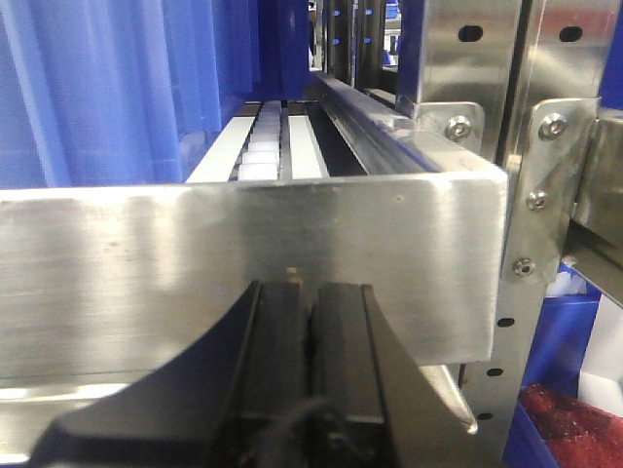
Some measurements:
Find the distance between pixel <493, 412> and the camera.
386 millimeters
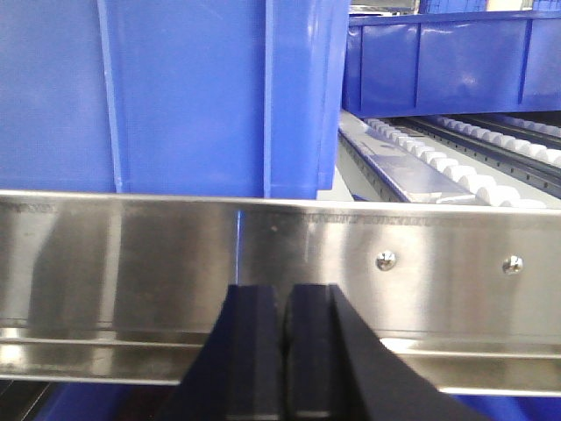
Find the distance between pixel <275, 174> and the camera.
220 millimeters
